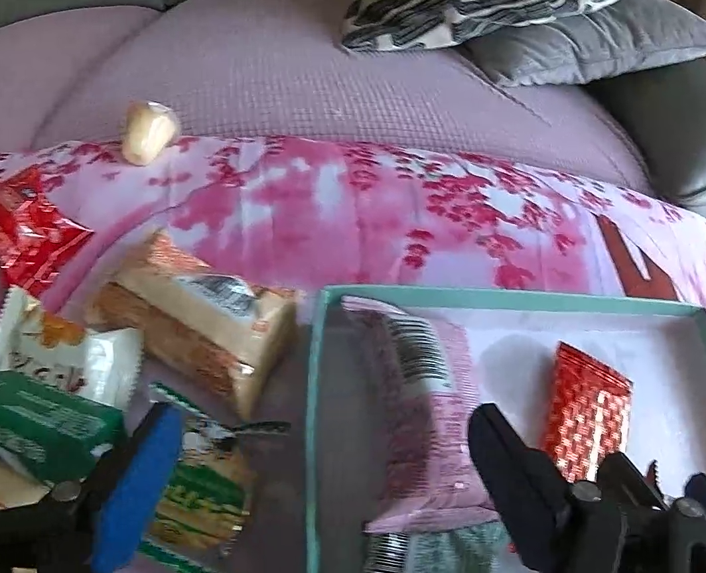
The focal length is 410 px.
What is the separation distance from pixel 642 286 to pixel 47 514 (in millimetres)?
363

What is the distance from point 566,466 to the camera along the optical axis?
16.2cm

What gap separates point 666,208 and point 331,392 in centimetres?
42.5

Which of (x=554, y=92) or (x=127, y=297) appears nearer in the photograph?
(x=127, y=297)

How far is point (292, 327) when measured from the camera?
19.4cm

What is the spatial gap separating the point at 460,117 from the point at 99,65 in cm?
44.0

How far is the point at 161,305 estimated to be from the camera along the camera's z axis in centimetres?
16.4

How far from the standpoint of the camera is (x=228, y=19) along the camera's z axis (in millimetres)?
455

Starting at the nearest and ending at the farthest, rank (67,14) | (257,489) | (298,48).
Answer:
(257,489)
(298,48)
(67,14)

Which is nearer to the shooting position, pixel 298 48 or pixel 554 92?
pixel 298 48

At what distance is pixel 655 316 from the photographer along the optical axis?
225mm

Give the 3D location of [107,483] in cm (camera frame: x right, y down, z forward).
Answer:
(-5.2, 4.2, 6.8)

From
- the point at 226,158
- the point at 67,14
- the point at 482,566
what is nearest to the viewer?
the point at 482,566

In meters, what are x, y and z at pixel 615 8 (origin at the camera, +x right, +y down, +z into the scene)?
(0.344, -0.356, 0.348)

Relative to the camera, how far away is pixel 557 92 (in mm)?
428

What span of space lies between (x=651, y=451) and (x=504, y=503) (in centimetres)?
18.0

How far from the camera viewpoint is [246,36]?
0.405 meters

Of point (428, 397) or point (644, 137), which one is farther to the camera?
point (644, 137)

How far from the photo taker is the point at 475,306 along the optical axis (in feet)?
0.656

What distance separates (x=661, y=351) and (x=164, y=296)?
31.2 centimetres

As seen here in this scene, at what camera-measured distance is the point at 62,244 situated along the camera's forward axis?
0.193 meters

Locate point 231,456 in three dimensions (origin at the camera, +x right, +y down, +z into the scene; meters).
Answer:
(-0.046, 0.066, 0.142)

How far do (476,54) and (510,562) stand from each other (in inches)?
18.99
